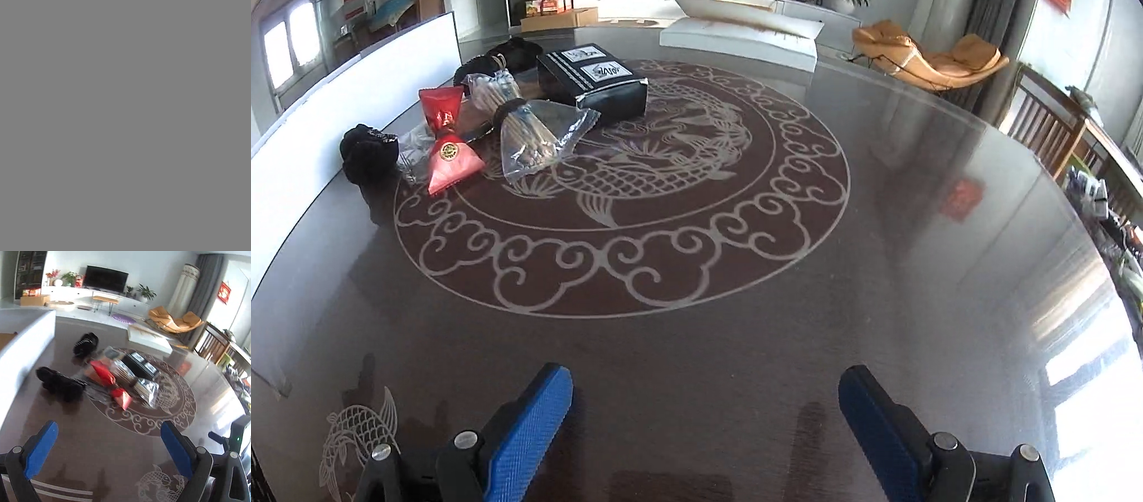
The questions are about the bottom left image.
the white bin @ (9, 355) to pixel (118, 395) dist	0.227 m
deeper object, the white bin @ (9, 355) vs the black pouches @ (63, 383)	the black pouches
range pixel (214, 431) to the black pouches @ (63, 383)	0.441 m
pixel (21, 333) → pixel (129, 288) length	2.881 m
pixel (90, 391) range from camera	0.282 m
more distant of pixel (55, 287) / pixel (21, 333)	pixel (55, 287)
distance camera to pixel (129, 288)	2.435 m
